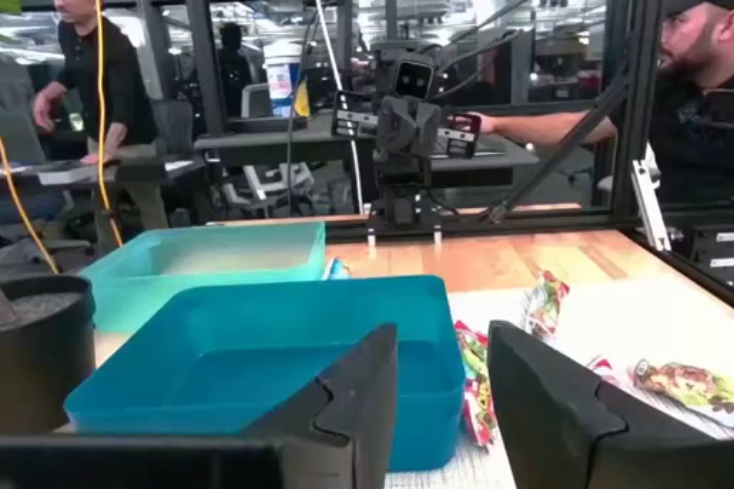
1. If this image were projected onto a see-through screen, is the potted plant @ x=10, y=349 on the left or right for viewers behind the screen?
Right
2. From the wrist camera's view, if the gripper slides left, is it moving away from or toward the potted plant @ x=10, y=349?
Toward
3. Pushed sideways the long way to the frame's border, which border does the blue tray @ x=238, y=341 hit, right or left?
Right
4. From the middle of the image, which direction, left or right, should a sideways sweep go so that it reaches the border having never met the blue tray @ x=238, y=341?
Right
